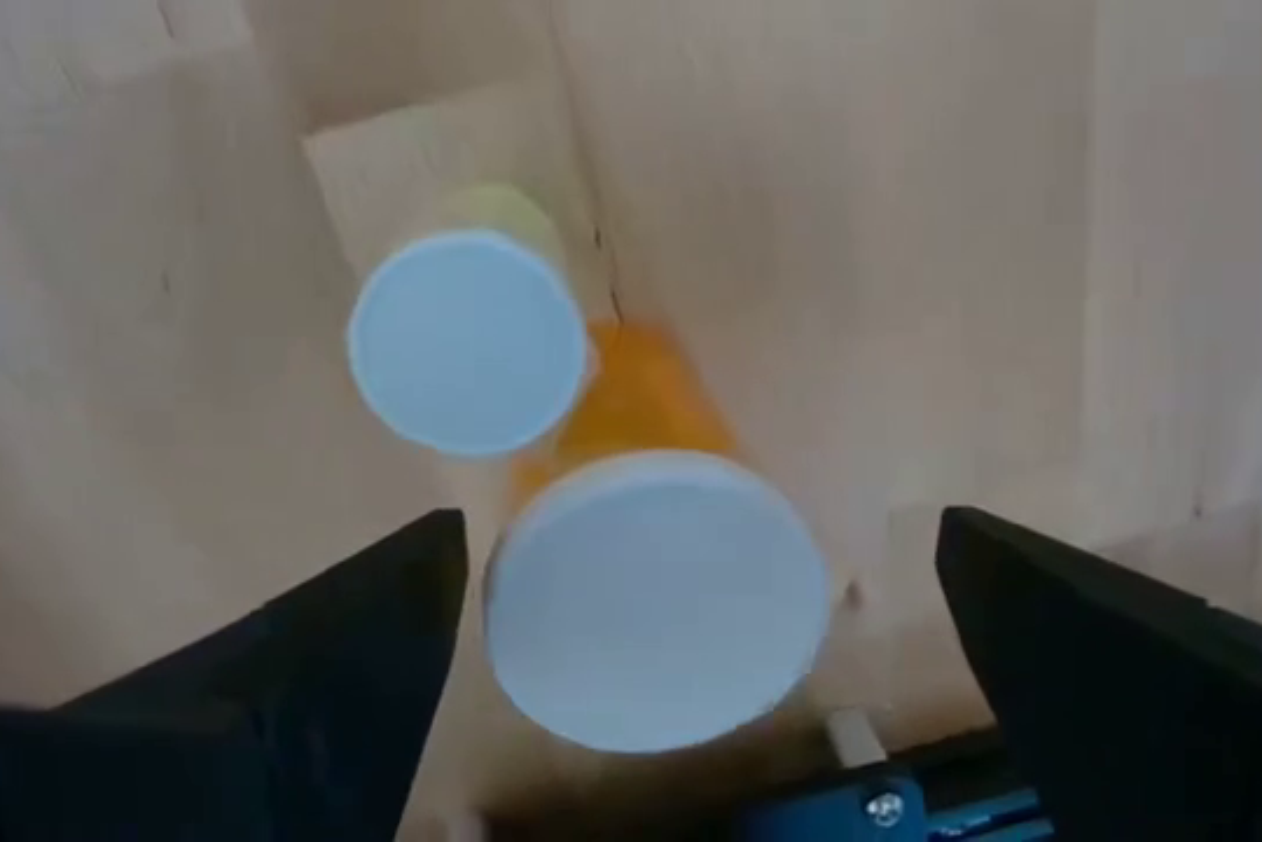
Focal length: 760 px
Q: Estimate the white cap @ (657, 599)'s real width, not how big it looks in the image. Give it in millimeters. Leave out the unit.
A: 42
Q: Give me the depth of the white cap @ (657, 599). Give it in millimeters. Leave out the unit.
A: 93
